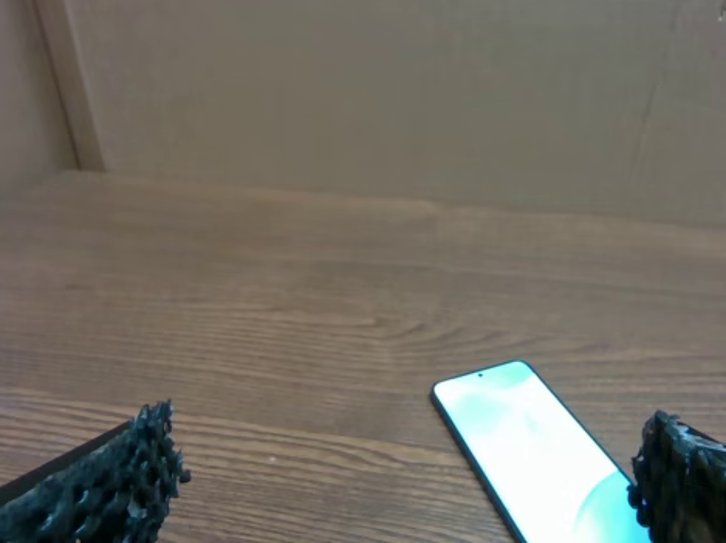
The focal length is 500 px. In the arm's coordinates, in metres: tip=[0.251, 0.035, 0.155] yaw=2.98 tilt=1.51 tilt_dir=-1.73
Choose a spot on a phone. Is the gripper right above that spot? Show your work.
Phone: pixel (554, 480)
Where the gripper would land: below the picture
Gap right in the picture ~ 0.089 m
Gap up in the picture ~ 0.116 m
Picture right, in the arm's axes = (cos(yaw), sin(yaw)) = (cos(2.98), sin(2.98)) = (-0.987, 0.161)
Picture up, in the arm's axes = (-sin(yaw), cos(yaw)) = (-0.161, -0.987)
Move = gap right * picture right + gap up * picture up = 0.089 * (-0.987, 0.161) + 0.116 * (-0.161, -0.987) = (-0.107, -0.100) m
New position = tip + move = (0.251, 0.035) + (-0.107, -0.100) = (0.144, -0.065) m
Length of the move = sqrt((-0.107)**2 + (-0.100)**2) = 0.146 m
Lined up (within 0.02 m)? 0.146 >= 0.02, so no
